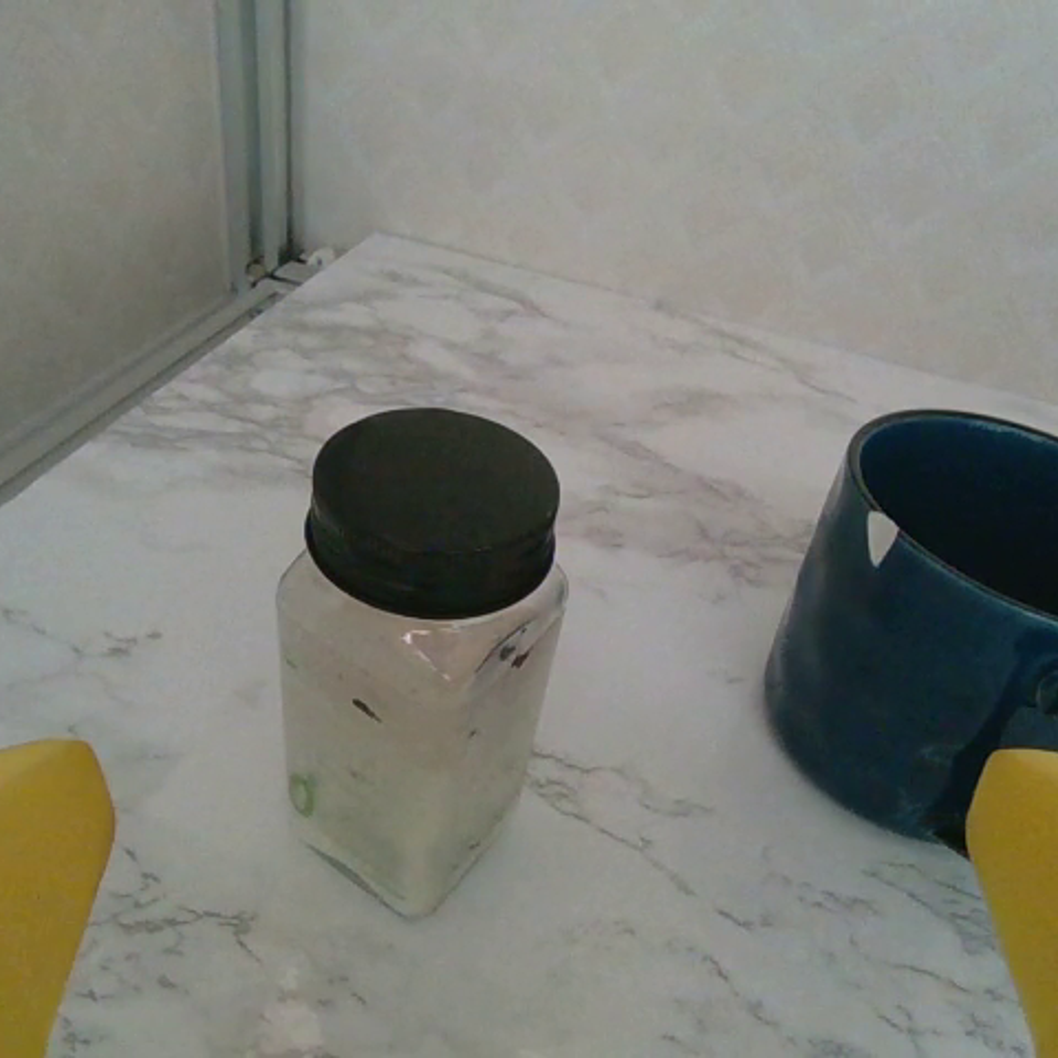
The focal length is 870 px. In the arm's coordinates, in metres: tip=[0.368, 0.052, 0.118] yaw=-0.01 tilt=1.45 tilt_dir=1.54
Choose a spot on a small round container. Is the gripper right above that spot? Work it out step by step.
Small round container: at (424, 596)
Going straight down, the gripper lands: below the picture
Error right in the picture: about -0.017 m
Error up in the picture: about 0.044 m
Picture right, in the arm's axes = (cos(yaw), sin(yaw)) = (cos(-0.01), sin(-0.01)) = (1.000, -0.010)
Picture up, in the arm's axes = (-sin(yaw), cos(yaw)) = (0.010, 1.000)
Move = error right * picture right + error up * picture up = -0.017 * (1.000, -0.010) + 0.044 * (0.010, 1.000) = (-0.017, 0.044) m
Target = tip + move = (0.368, 0.052) + (-0.017, 0.044) = (0.351, 0.096) m
Length of the move = sqrt((-0.017)^2 + 0.044^2) = 0.047 m
Lined up (within 0.02 m)? 0.047 >= 0.02, so no
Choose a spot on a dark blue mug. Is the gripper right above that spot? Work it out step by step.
Dark blue mug: at (1054, 644)
Going straight down, the gripper lands: below the picture
Error right in the picture: about 0.109 m
Error up in the picture: about 0.069 m
Picture right, in the arm's axes = (cos(yaw), sin(yaw)) = (cos(-0.01), sin(-0.01)) = (1.000, -0.010)
Picture up, in the arm's axes = (-sin(yaw), cos(yaw)) = (0.010, 1.000)
Move = error right * picture right + error up * picture up = 0.109 * (1.000, -0.010) + 0.069 * (0.010, 1.000) = (0.110, 0.068) m
Target = tip + move = (0.368, 0.052) + (0.110, 0.068) = (0.478, 0.120) m
Length of the move = sqrt(0.110^2 + 0.068^2) = 0.129 m
Lined up (within 0.02 m)? 0.129 >= 0.02, so no
